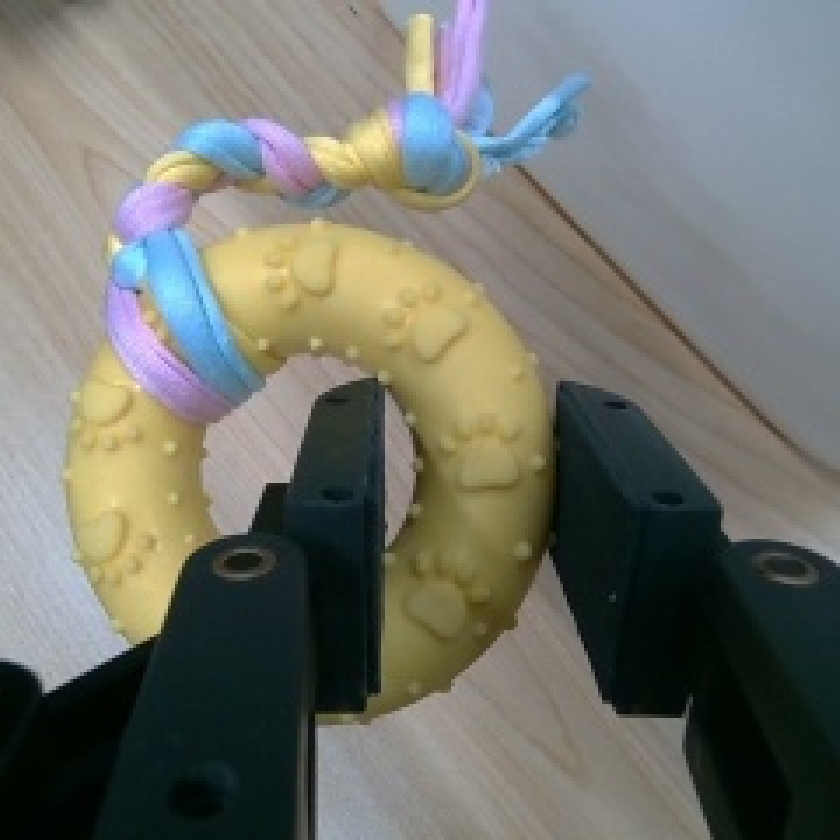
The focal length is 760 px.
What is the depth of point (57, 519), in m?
0.218
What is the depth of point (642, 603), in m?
0.076
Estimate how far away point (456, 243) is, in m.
0.236
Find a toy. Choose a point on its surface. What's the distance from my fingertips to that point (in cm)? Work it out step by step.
Where the fingertips would meet: at (468, 464), depth ≈ 11.2 cm
Toy: at (320, 288), depth ≈ 9.4 cm
Ahead = object depth - fingertip depth = 9.4 - 11.2 = -1.8 cm
Right of the fingertips ≈ -2.0 cm
Down from the fingertips ≈ -2.3 cm
Distance = √(ahead² + right² + down²) = √((-1.8)² + (-2.0)² + (-2.3)²) = 3.5 cm
